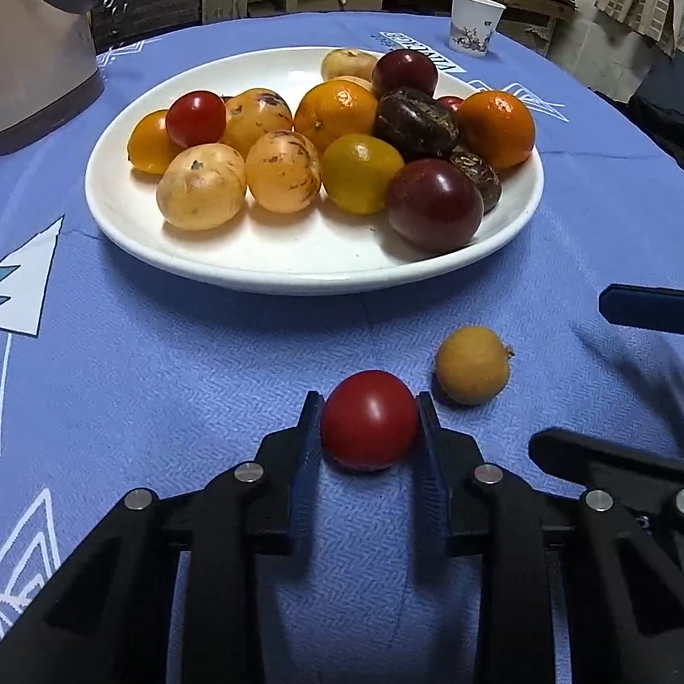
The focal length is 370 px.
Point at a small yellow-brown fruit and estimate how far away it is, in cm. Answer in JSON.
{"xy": [473, 364], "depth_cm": 12.1}
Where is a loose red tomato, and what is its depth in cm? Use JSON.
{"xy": [369, 420], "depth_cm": 10.2}
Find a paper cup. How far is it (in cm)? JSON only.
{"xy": [476, 24], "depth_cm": 35.9}
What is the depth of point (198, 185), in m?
0.139
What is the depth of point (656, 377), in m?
0.148
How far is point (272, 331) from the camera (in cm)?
14.5
